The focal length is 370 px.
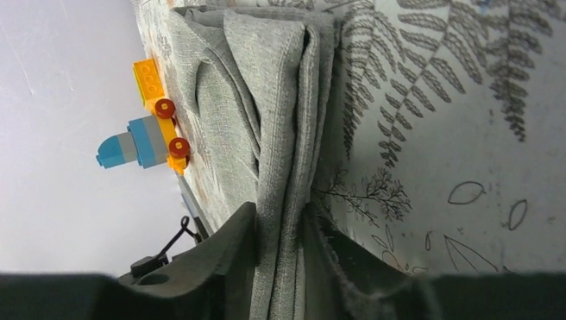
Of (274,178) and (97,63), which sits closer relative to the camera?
(274,178)

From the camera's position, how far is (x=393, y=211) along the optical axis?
0.12m

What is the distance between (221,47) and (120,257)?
84.4cm

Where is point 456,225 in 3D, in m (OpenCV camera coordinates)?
(0.045, 0.017, 0.096)

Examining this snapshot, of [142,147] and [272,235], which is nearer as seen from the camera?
[272,235]

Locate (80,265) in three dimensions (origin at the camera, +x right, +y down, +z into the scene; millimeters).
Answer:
(-462, 240, 842)

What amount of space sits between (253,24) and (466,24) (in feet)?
0.26

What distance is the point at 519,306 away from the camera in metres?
0.03

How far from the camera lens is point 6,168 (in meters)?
0.71

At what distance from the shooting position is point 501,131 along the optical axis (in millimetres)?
77

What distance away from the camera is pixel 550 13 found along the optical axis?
0.06m

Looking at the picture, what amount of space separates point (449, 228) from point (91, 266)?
0.93 m

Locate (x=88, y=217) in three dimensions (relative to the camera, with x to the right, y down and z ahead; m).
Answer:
(-0.428, 0.127, 0.813)

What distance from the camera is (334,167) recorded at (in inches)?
5.84

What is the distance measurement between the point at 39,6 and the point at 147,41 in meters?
0.22

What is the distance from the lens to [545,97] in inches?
2.62

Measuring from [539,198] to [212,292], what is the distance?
0.214 feet

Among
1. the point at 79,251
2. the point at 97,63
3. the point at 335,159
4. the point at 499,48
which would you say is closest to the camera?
the point at 499,48

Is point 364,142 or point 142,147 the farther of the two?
point 142,147

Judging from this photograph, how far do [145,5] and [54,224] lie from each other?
540 mm

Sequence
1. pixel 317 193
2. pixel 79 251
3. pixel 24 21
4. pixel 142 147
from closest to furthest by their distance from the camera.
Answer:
pixel 317 193 → pixel 142 147 → pixel 24 21 → pixel 79 251

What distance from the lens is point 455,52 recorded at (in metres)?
0.08

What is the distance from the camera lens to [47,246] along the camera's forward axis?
79.2cm
